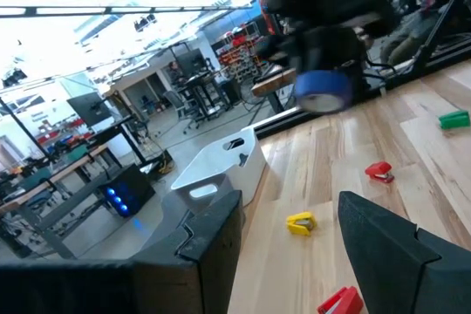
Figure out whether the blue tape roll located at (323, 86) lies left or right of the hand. right
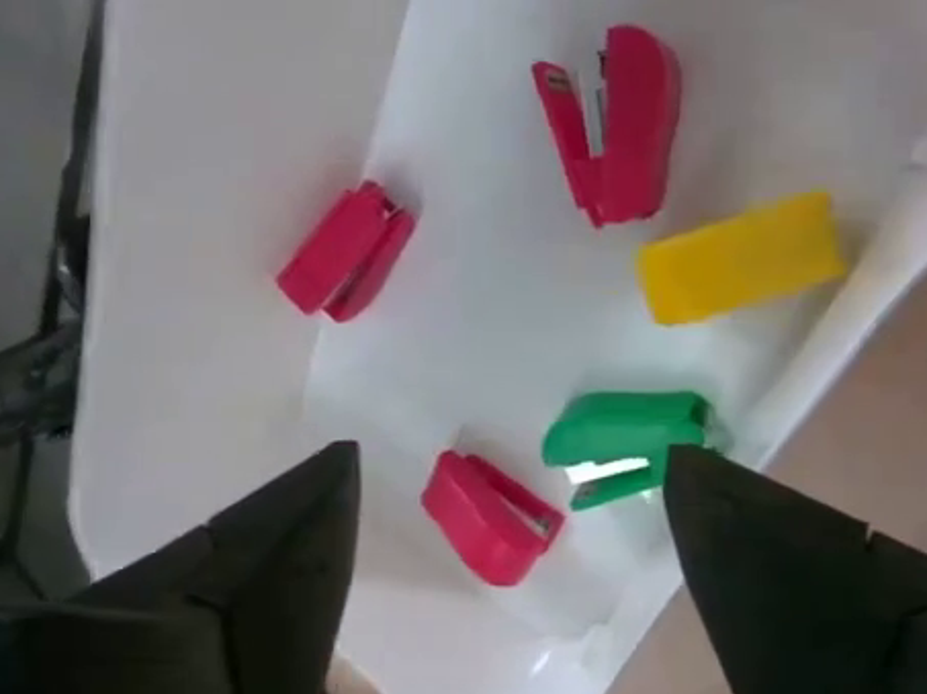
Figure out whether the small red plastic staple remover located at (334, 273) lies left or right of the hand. left
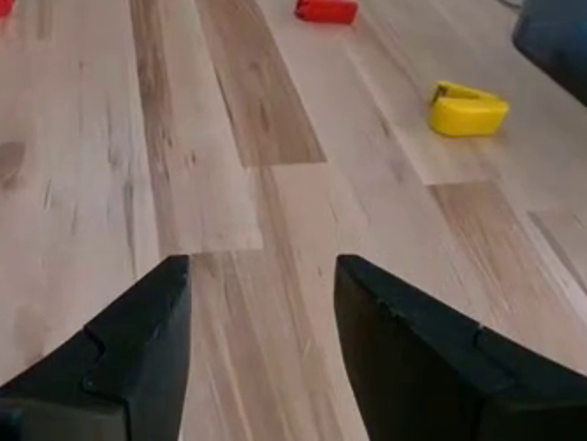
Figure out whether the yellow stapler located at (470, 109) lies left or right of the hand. right
